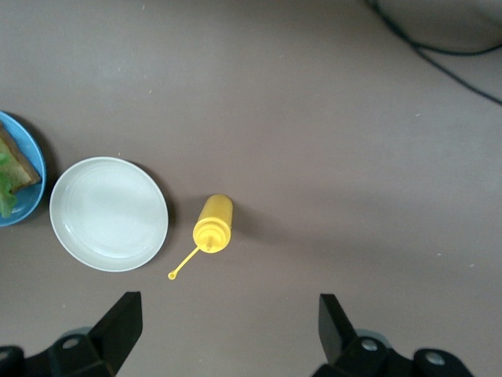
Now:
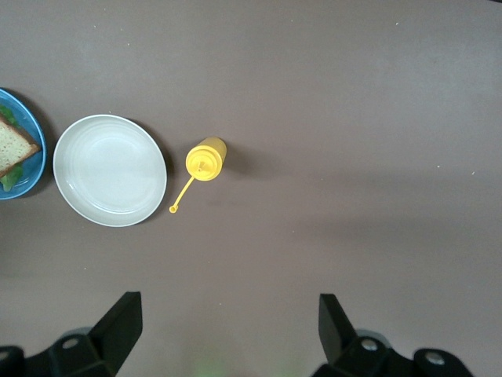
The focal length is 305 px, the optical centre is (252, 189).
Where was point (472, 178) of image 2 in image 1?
[470, 270]
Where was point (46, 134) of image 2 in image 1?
[48, 166]
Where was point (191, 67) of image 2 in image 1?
[210, 123]
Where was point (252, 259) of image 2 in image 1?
[241, 319]
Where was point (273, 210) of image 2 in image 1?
[270, 274]
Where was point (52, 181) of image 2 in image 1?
[45, 214]
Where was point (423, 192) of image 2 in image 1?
[421, 277]
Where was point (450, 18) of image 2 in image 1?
[468, 117]
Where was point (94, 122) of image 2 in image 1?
[101, 163]
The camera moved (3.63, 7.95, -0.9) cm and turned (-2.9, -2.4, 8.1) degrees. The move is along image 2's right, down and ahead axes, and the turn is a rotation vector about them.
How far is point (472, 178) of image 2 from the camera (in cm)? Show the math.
Same point in image 1: (470, 270)
Lens distortion: small
With the camera's turn undone = (470, 270) rotated by (2.9, 2.4, -8.1) degrees = (496, 223)
Shift in y = 223 - 178 = 45 px
Pixels from centre = 223 - 189 = 34 px
Depth = (focal length × move down - pixels from centre × move ahead) / shift = (305 × 7.95 - 34 × (-0.9)) / 45 = (2424.75 - (-30.6)) / 45 = 2455.35 / 45 = 54.6 cm
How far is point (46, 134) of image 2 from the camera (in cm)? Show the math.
Same point in image 1: (48, 166)
Lens distortion: small
With the camera's turn undone = (48, 166) rotated by (2.9, 2.4, -8.1) degrees = (63, 179)
Shift in y = 179 - 134 = 45 px
Pixels from centre = 179 - 189 = -10 px
Depth = (focal length × move down - pixels from centre × move ahead) / shift = (305 × 7.95 - (-10) × (-0.9)) / 45 = (2424.75 - 9) / 45 = 2415.75 / 45 = 53.7 cm
